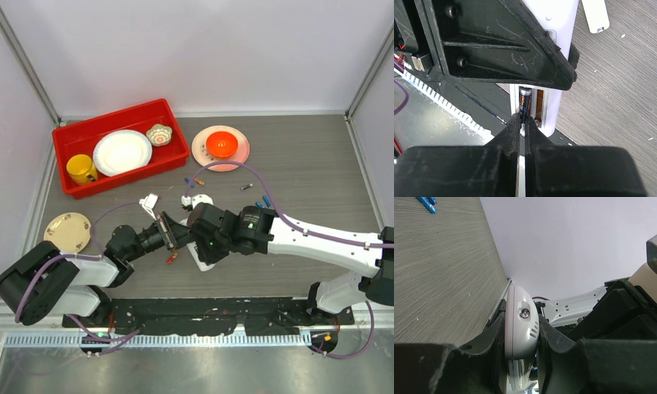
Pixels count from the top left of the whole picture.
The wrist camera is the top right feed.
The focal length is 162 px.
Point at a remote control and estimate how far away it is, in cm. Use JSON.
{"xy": [553, 110], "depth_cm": 13.2}
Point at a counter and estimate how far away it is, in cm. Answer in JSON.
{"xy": [624, 82], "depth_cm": 25.7}
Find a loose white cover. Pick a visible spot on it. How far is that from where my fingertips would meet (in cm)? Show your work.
Where the fingertips would meet: at (522, 117), depth ≈ 14.9 cm
Loose white cover: at (595, 16), depth ≈ 22.8 cm
Ahead = object depth − fingertip depth = 22.8 − 14.9 = 7.9 cm
Right of the fingertips ≈ 10.2 cm
Down from the fingertips ≈ -13.5 cm
Straight-line distance = √(ahead² + right² + down²) = √(7.9² + 10.2² + (-13.5)²) = 18.7 cm
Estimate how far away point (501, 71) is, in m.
0.108
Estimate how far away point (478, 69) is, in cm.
10.8
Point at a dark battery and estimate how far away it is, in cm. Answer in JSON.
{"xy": [524, 102], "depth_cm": 13.2}
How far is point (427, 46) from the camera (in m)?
0.097
